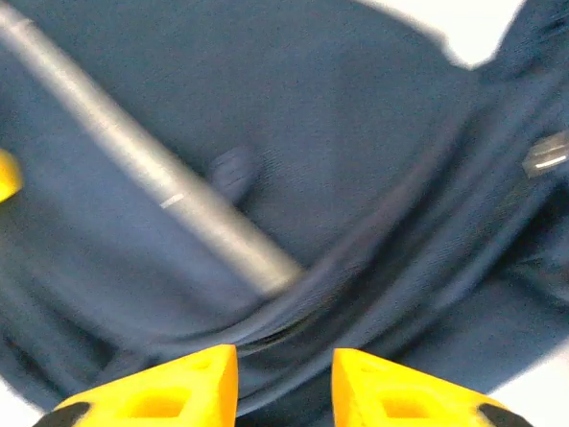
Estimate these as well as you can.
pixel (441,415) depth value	2.5 inches.
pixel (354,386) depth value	2.7 inches.
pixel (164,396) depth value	2.8 inches.
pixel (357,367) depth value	3.0 inches.
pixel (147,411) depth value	2.8 inches.
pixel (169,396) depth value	2.8 inches.
